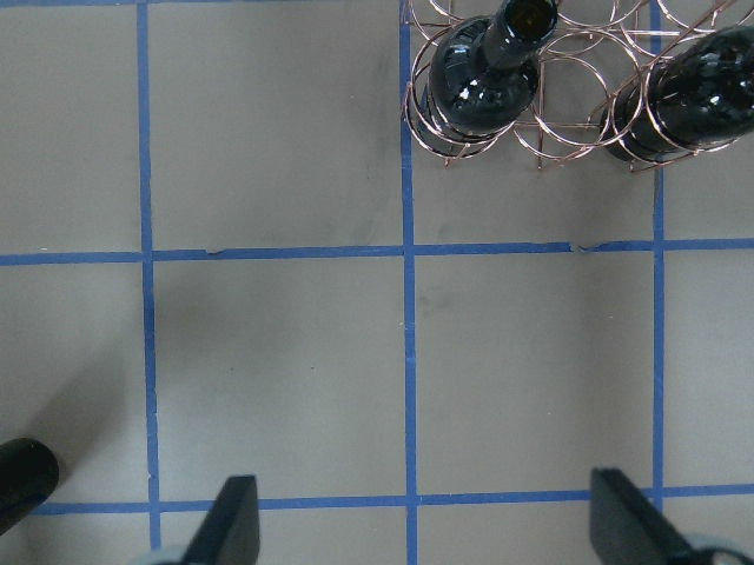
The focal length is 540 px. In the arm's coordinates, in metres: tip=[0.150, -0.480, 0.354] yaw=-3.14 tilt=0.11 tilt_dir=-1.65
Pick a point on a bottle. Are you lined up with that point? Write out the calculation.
Bottle: pixel (483, 81)
Spot straight below the gripper: (390, 351)
Gap right in the picture ≈ 0.054 m
Gap up in the picture ≈ 0.182 m
Picture right, in the arm's axes = (cos(yaw), sin(yaw)) = (cos(-3.14), sin(-3.14)) = (-1.000, -0.002)
Picture up, in the arm's axes = (-sin(yaw), cos(yaw)) = (0.002, -1.000)
Move = gap right × picture right + gap up × picture up = 0.054 × (-1.000, -0.002) + 0.182 × (0.002, -1.000) = (-0.054, -0.182) m
Target = tip + move = (0.150, -0.480) + (-0.054, -0.182) = (0.096, -0.662) m
Distance to move = √((-0.054)² + (-0.182)²) = 0.190 m
Lined up (within 0.02 m)? 0.190 ≥ 0.02, so no
